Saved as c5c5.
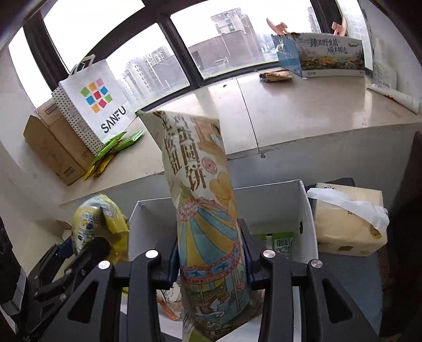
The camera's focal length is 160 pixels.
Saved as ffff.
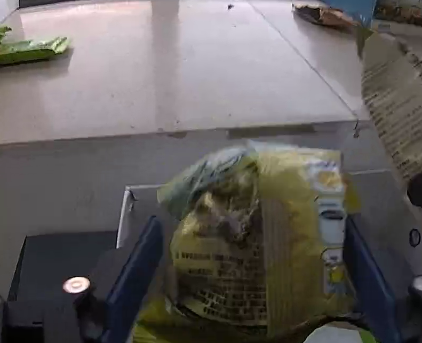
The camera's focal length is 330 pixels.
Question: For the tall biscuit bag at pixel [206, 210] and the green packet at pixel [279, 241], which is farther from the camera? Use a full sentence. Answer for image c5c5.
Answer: Between the tall biscuit bag at pixel [206, 210] and the green packet at pixel [279, 241], the object deeper in the scene is the green packet.

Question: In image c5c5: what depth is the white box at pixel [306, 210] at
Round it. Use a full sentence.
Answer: The camera's distance to the white box at pixel [306, 210] comes out to 17 centimetres.

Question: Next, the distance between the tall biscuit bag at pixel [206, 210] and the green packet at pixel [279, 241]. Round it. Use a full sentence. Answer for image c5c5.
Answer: As the crow flies, the tall biscuit bag at pixel [206, 210] to the green packet at pixel [279, 241] is 22 centimetres.

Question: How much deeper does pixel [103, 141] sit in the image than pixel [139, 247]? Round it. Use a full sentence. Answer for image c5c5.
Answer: The front-to-back separation from pixel [139, 247] back to pixel [103, 141] is 29 centimetres.

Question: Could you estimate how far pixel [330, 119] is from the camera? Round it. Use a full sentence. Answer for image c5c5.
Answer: From where the picture was taken, pixel [330, 119] is about 22 centimetres away.

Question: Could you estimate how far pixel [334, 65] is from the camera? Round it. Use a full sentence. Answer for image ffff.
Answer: The picture puts pixel [334, 65] at a depth of 42 centimetres.

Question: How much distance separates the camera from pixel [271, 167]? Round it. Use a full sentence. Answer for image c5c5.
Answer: In camera coordinates, pixel [271, 167] has a depth of 27 centimetres.

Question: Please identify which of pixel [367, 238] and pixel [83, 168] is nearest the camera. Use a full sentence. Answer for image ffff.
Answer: Checking pixel [367, 238] against pixel [83, 168], the one with less depth is pixel [367, 238].

